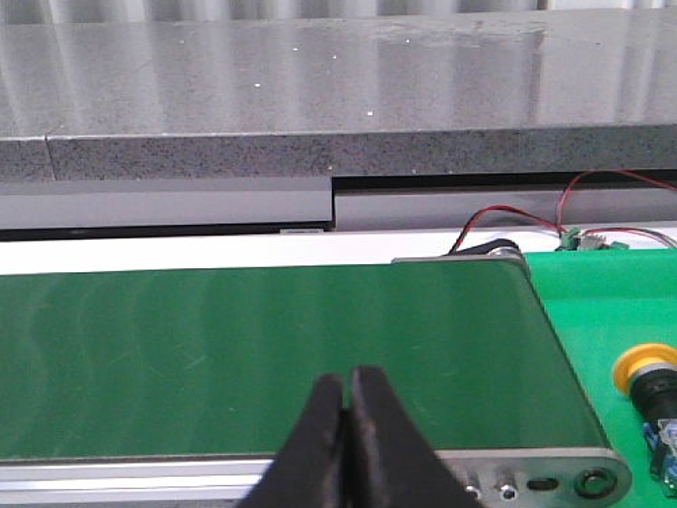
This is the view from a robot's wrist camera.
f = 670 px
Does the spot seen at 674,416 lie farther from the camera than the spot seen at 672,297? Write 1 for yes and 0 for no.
0
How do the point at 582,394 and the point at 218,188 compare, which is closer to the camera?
the point at 582,394
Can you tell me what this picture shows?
A long dark green surface with a metal frame sits in front of a grey stone-like ledge, with red and black wires and a black object with an orange-yellow ring on the right, and a dark gripper at the bottom.
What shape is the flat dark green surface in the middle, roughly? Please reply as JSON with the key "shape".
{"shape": "rectangle"}
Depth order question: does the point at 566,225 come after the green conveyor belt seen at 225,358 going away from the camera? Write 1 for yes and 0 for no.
1
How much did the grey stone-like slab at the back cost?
Can't tell from a photo.
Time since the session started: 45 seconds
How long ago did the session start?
The session started 45 seconds ago.
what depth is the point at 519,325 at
13.1 inches
